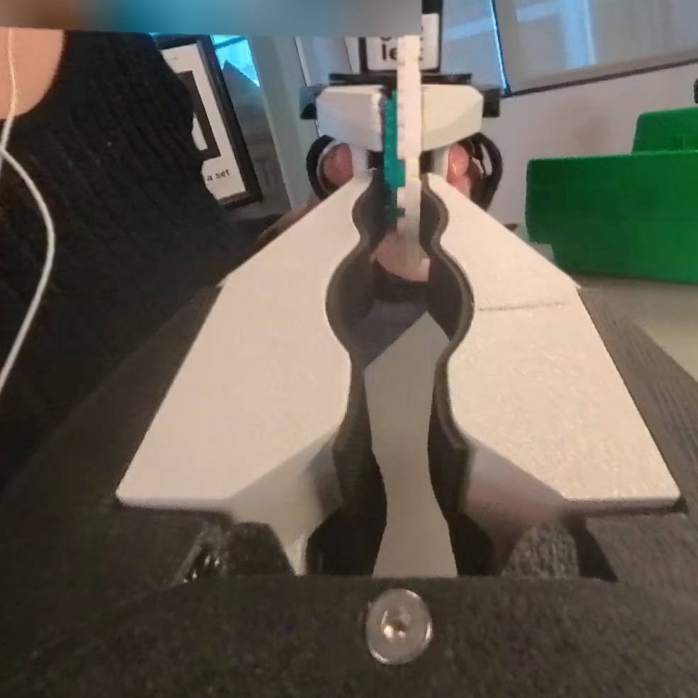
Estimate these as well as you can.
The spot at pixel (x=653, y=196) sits 374 mm from the camera.
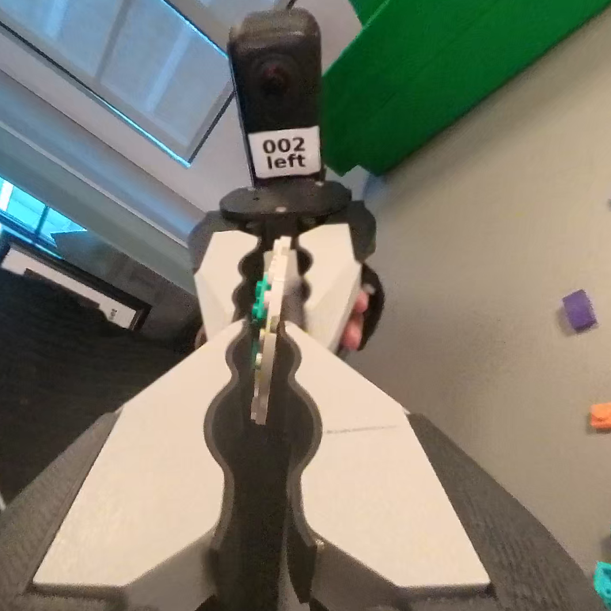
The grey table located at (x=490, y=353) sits 231 mm from the camera.
